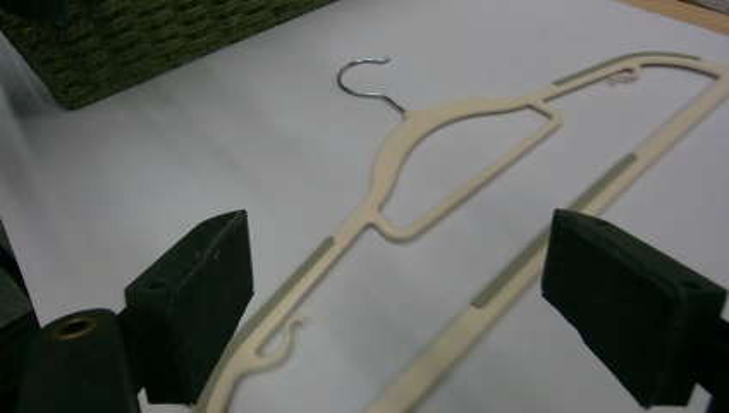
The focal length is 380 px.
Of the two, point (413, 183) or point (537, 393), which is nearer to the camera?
point (537, 393)

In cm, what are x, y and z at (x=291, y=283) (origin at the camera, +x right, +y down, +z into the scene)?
(-3.5, 3.7, 18.2)

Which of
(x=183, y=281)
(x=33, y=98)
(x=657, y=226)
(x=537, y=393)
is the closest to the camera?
(x=183, y=281)

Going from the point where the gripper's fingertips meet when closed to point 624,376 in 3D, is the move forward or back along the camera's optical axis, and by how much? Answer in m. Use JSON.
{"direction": "back", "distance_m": 0.038}

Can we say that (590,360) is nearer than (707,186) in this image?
Yes

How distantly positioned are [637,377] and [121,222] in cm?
23.6

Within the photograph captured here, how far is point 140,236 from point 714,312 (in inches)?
9.05

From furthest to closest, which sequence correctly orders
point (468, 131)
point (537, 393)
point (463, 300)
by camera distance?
point (468, 131)
point (463, 300)
point (537, 393)

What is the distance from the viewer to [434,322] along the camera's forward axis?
16.9 cm

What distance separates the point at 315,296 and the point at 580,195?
0.16 meters

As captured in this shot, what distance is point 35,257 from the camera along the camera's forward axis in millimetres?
198

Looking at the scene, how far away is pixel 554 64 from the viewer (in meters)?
0.29

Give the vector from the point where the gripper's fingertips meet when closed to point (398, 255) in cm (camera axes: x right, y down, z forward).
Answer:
(0.9, 1.9, 7.9)

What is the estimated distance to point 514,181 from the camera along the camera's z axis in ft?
0.72

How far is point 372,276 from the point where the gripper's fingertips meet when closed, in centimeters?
7.8

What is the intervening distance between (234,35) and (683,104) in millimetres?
345

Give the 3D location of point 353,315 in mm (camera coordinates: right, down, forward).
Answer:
(-5, 51, 173)

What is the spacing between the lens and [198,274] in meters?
0.07

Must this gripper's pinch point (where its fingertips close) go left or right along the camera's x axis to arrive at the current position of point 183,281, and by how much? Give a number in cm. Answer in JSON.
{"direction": "left", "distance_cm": 4.1}

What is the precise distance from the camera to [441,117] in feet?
0.83

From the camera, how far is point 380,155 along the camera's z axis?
23.3 centimetres

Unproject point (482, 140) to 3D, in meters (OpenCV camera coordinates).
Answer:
(0.077, -0.043, 0.241)

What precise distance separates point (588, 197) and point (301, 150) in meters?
0.17

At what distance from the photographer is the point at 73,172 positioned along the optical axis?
235mm

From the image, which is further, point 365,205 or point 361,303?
point 365,205

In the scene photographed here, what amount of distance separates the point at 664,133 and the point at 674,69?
0.08m

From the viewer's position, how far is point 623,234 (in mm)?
81
